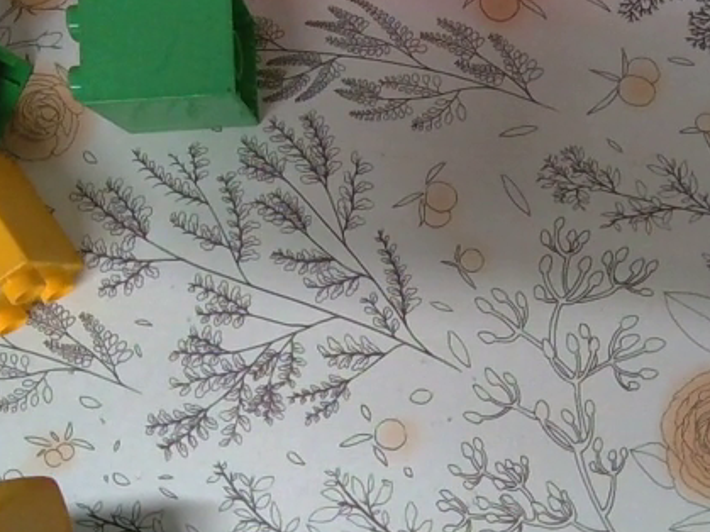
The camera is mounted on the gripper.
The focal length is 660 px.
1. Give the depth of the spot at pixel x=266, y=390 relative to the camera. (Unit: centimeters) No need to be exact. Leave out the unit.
19
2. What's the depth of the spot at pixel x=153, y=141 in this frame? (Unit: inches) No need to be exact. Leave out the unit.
8
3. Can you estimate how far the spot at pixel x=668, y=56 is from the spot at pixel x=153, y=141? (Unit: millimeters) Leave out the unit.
154
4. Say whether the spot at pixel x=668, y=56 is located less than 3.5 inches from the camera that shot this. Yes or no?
no
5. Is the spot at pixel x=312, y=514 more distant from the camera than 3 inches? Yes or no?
yes
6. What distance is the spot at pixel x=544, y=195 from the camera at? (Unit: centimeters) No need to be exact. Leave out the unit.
19
